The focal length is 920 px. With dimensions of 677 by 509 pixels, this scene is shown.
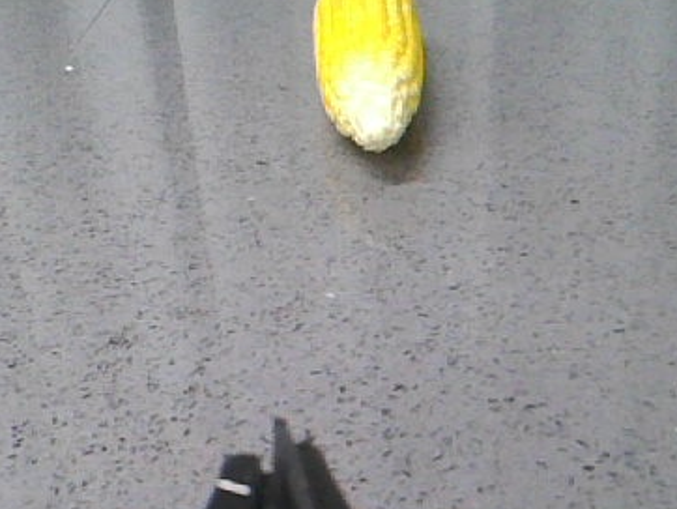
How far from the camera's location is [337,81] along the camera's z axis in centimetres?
37.1

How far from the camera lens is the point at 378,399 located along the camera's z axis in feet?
0.793

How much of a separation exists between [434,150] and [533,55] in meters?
0.132

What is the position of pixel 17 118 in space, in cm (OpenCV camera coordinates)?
(-16.0, -6.8, 45.2)

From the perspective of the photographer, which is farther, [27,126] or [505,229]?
[27,126]

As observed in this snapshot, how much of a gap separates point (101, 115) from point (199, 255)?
0.541ft

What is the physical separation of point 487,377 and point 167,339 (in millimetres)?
93

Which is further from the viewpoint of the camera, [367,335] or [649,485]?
[367,335]

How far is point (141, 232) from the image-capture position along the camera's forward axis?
1.094ft

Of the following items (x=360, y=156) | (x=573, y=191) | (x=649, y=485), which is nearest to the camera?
(x=649, y=485)

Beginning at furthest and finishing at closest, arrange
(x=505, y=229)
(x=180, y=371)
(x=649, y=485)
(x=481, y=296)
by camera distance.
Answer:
1. (x=505, y=229)
2. (x=481, y=296)
3. (x=180, y=371)
4. (x=649, y=485)

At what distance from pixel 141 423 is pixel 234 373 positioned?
0.031 meters

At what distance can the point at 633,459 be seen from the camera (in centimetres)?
21.9

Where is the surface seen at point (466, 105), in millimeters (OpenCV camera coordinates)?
(58, -67, 427)

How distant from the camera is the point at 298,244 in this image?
1.048 ft

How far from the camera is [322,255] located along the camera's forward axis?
1.024ft

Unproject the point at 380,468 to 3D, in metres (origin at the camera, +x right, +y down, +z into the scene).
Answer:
(0.010, 0.051, 0.219)

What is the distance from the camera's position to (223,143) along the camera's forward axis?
1.333 ft

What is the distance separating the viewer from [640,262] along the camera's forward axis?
0.973 feet

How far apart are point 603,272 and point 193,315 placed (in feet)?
0.417

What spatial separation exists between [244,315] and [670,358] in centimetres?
12.0

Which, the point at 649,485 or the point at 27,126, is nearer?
the point at 649,485

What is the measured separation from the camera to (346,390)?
24.6cm
